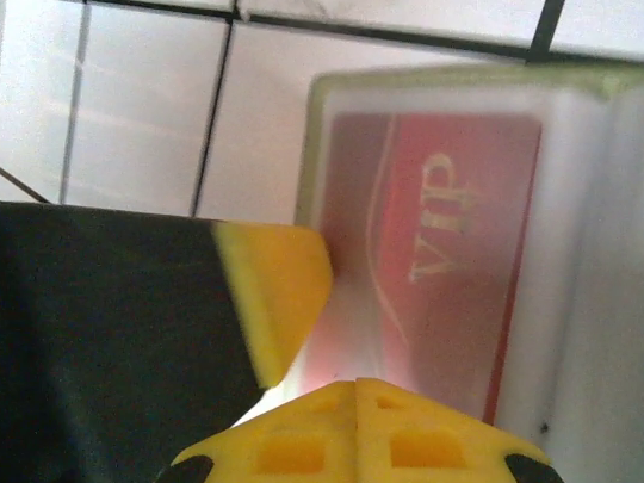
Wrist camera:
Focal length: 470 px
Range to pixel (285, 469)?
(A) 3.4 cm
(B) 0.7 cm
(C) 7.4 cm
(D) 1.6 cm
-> (C) 7.4 cm
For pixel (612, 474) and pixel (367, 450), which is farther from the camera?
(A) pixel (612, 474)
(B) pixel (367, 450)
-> (A) pixel (612, 474)
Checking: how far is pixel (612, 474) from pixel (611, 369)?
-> 2.0 cm
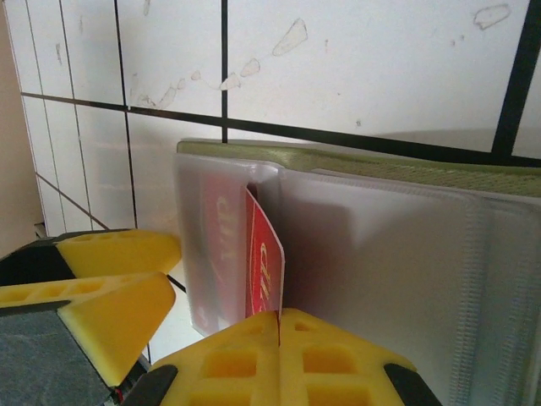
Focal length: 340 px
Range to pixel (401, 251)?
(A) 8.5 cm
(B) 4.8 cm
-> (A) 8.5 cm
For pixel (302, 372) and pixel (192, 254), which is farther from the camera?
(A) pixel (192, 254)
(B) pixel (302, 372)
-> (A) pixel (192, 254)
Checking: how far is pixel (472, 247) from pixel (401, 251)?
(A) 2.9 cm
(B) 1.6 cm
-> (B) 1.6 cm
